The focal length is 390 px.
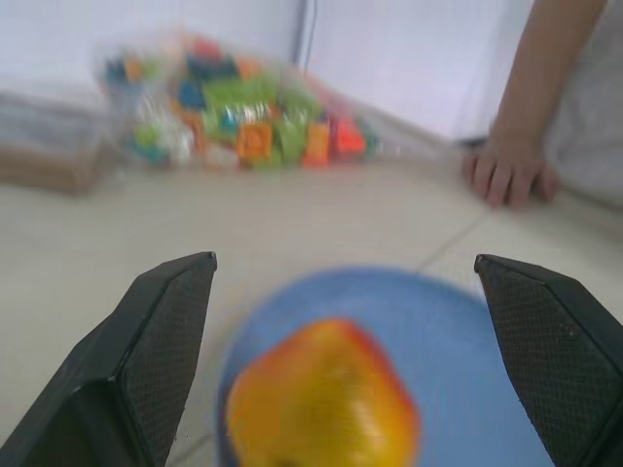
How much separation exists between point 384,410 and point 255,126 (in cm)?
31.2

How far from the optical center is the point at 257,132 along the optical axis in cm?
39.1

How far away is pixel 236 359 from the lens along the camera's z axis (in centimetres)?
18.3

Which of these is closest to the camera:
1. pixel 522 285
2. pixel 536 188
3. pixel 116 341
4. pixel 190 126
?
pixel 116 341

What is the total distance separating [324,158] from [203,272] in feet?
1.22

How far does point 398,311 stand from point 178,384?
0.19 metres

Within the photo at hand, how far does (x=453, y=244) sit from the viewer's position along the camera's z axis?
0.35 meters

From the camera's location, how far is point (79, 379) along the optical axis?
5.5 cm

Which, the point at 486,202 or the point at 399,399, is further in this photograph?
the point at 486,202

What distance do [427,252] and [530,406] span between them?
0.26m

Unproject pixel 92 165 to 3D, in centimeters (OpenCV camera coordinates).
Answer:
(-18.5, -5.8, 32.1)

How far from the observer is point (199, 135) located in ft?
1.21

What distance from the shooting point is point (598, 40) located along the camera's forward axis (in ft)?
1.62

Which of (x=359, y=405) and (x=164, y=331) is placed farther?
(x=359, y=405)

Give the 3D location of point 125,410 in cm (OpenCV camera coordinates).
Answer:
(-2.9, 2.7, 5.8)

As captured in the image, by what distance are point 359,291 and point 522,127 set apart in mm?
383

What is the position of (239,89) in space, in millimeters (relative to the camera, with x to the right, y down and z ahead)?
(-76, -150, 398)

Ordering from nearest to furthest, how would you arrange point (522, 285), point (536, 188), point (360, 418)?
point (522, 285) → point (360, 418) → point (536, 188)

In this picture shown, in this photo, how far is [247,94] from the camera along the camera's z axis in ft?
1.30

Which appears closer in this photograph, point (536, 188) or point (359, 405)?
point (359, 405)

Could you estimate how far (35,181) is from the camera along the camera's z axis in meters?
0.31

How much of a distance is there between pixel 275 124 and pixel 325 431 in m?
0.33

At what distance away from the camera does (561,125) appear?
1.781 ft
